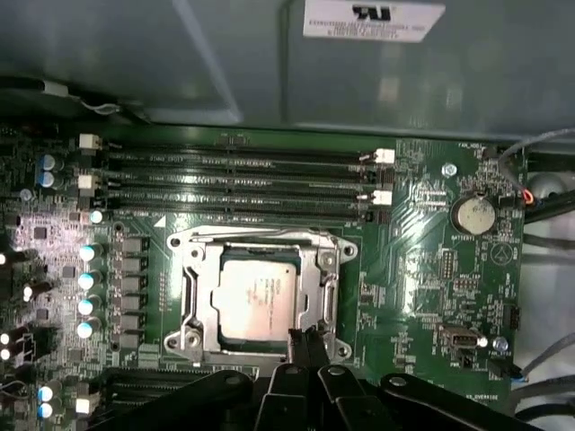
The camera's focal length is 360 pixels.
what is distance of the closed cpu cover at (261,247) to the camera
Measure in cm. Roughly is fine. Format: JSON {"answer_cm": 19}
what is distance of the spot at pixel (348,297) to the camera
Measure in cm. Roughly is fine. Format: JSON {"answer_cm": 19}
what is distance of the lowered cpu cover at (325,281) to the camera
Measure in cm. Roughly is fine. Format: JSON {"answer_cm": 19}
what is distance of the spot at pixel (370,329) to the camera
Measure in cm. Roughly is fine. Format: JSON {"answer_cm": 20}
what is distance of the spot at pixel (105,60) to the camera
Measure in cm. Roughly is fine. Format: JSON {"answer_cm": 12}
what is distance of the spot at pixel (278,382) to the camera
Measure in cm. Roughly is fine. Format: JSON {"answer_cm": 11}
